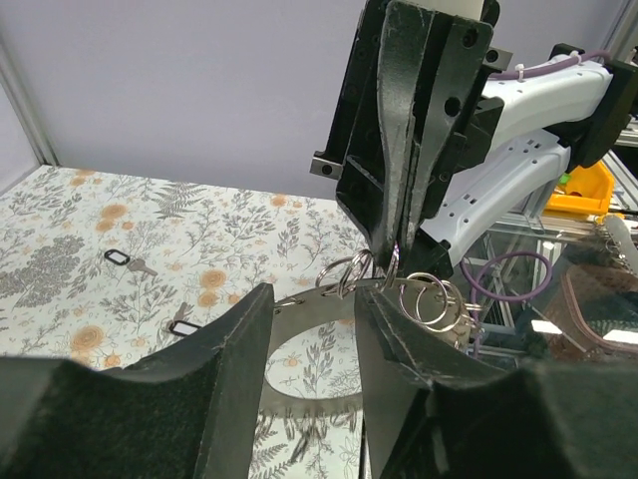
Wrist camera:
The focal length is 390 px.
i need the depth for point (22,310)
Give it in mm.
533 millimetres from the camera.
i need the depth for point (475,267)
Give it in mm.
642 millimetres from the camera.
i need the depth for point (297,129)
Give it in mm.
744 millimetres from the camera.
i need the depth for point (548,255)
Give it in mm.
683 millimetres from the camera.
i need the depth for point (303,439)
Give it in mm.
428 millimetres from the camera.
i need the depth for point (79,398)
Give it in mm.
35 millimetres from the camera.
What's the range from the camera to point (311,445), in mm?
Approximately 423 millimetres.
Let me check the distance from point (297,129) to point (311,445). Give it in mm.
I'd say 547 millimetres.
